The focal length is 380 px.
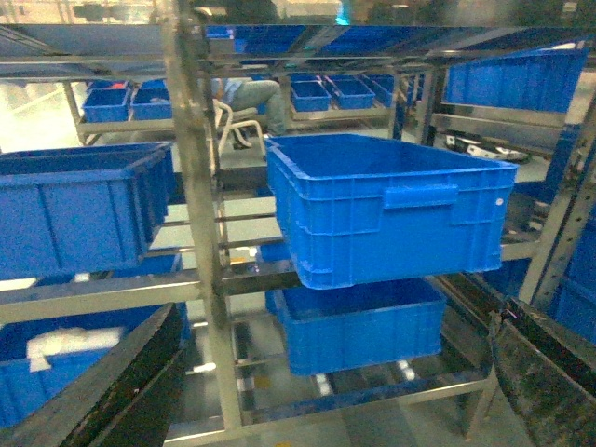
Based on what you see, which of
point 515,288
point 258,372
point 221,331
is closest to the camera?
point 221,331

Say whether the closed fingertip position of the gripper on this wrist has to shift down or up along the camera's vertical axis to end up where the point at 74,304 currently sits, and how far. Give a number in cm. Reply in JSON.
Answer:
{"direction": "down", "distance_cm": 9.1}

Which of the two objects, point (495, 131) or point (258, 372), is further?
point (258, 372)

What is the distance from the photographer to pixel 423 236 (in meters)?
0.543

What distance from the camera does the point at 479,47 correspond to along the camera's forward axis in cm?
76.8

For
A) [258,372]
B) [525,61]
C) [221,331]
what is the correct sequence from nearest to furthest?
[221,331] < [525,61] < [258,372]

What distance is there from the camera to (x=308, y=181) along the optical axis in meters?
0.488

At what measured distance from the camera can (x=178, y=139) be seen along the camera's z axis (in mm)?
520

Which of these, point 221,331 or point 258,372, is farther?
point 258,372

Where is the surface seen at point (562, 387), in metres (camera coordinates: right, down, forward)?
(0.053, 0.032, 0.077)

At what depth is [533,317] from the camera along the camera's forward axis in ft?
0.281

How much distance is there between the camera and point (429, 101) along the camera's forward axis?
1.247 m

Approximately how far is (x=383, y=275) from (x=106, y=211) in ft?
1.477

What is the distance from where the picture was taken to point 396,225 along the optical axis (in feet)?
1.727

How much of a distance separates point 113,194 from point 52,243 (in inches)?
5.00

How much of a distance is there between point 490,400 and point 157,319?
1138 millimetres

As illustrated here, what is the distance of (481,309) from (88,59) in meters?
1.167

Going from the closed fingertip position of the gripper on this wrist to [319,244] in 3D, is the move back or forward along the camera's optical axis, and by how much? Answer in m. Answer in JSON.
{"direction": "forward", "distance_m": 0.422}

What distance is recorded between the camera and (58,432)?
6.1cm

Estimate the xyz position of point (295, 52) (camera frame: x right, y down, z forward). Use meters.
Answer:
(-0.018, -0.356, 0.738)

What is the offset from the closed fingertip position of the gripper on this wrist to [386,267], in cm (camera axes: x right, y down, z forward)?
(11.0, 2.7, 45.2)

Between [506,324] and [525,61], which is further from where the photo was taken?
[525,61]

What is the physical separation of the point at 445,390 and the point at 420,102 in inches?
34.50

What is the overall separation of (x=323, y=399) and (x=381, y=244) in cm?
53.0

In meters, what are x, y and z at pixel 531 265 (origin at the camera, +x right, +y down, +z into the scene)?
(0.463, 0.066, 0.768)

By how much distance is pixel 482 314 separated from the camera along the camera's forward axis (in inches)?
44.51

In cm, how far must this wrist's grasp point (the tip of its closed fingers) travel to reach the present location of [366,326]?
87.9
